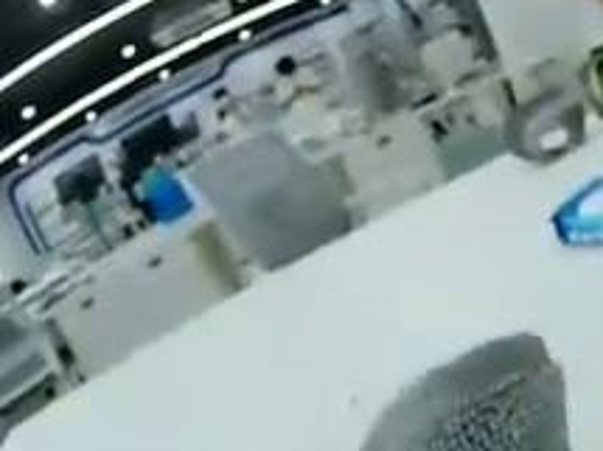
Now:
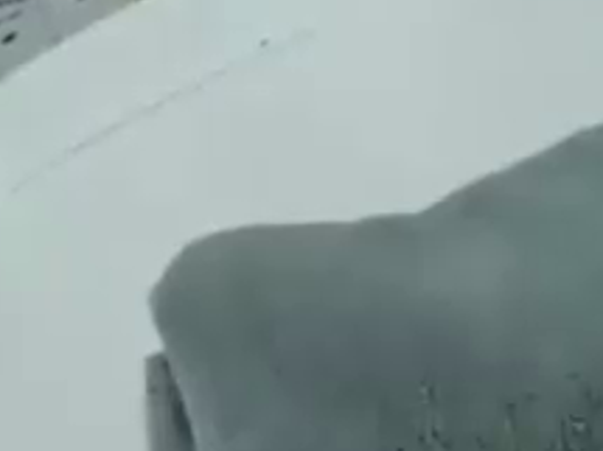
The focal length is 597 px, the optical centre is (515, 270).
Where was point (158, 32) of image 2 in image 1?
[234, 355]
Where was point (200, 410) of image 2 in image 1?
out of view
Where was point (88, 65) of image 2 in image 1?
[184, 387]
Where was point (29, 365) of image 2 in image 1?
out of view
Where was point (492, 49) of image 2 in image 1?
hidden
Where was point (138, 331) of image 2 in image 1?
out of view
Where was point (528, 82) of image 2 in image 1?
out of view
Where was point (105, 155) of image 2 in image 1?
out of view
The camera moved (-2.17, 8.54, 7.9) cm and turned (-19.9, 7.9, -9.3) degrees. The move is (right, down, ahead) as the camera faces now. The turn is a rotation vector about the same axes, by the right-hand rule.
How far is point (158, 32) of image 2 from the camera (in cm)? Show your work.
Same point in image 1: (234, 355)
Lens distortion: too large to triangulate
Depth ≈ 53.4 cm
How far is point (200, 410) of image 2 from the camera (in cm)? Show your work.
Same point in image 1: out of view, so can't triangulate
Depth ≈ 13.9 cm
